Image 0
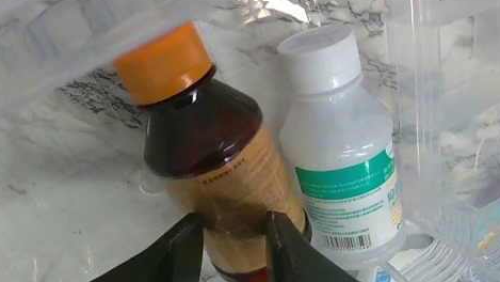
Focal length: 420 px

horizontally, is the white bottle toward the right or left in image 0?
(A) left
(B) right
B

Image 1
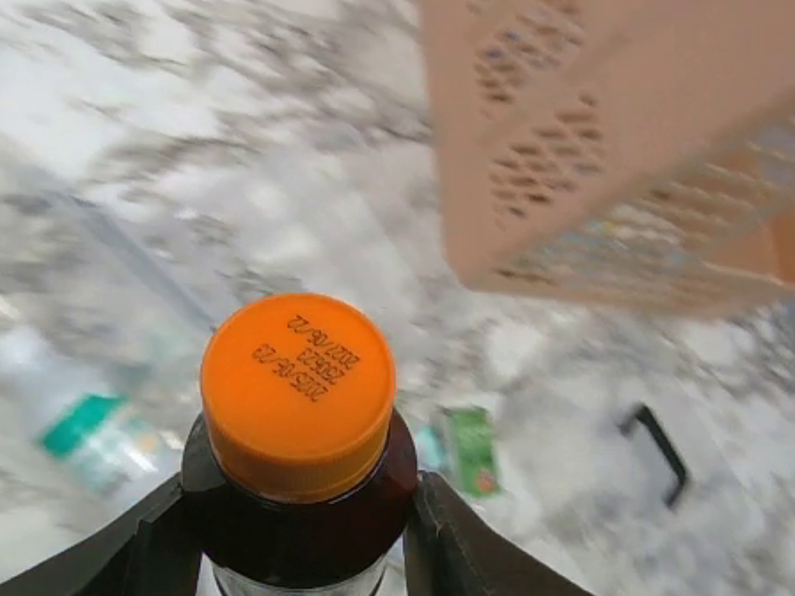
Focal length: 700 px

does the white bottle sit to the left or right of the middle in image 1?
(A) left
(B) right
A

